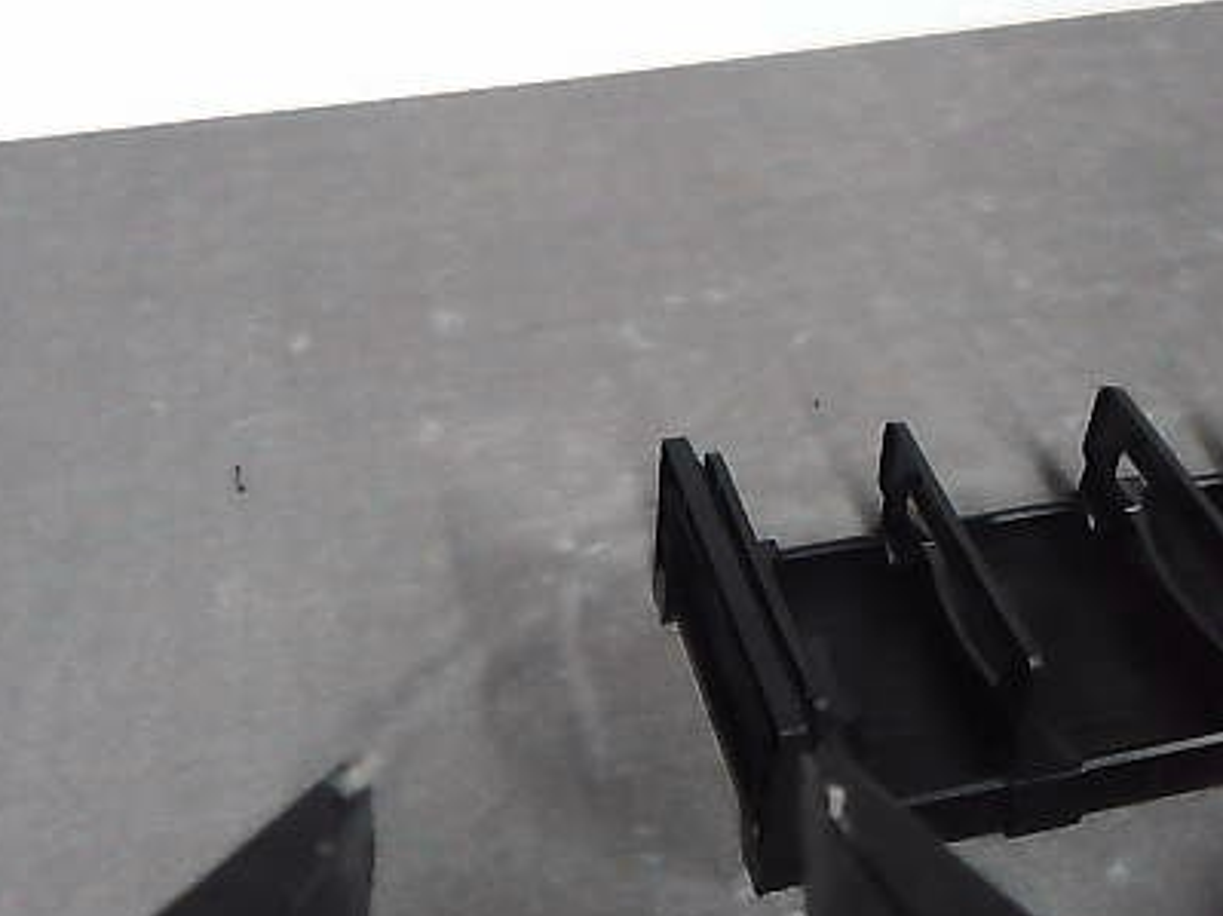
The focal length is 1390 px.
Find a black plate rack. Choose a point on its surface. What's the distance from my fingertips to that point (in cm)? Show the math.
Where the fingertips would meet: at (601, 802), depth ≈ 12.3 cm
Black plate rack: at (1163, 632), depth ≈ 46.8 cm
Forward = object depth - fingertip depth = 46.8 - 12.3 = 34.5 cm
Right of the fingertips ≈ 19.1 cm
Down from the fingertips ≈ 2.6 cm
Total distance = sqrt(forward^2 + right^2 + down^2) = sqrt(34.5^2 + 19.1^2 + 2.6^2) = 39.5 cm
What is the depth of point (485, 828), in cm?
43.4
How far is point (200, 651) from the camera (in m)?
0.486
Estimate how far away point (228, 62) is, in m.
0.736
